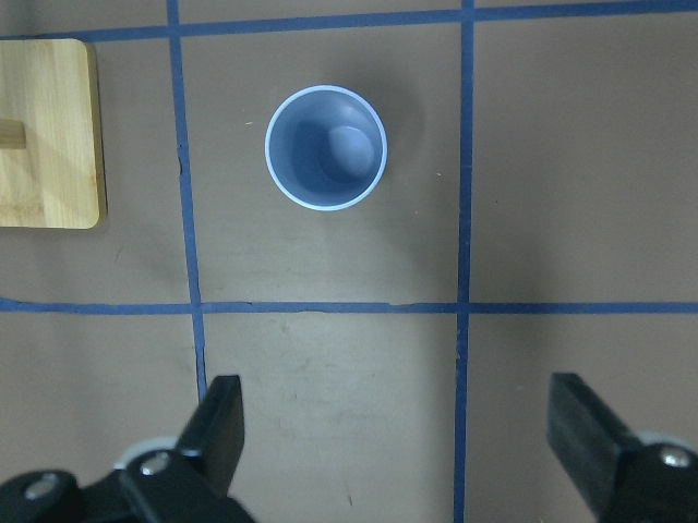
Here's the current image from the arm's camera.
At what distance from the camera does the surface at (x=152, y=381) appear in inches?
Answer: approx. 18.9 inches
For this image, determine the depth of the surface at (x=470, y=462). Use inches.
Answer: approx. 18.3 inches
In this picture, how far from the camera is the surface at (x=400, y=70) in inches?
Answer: approx. 16.1 inches
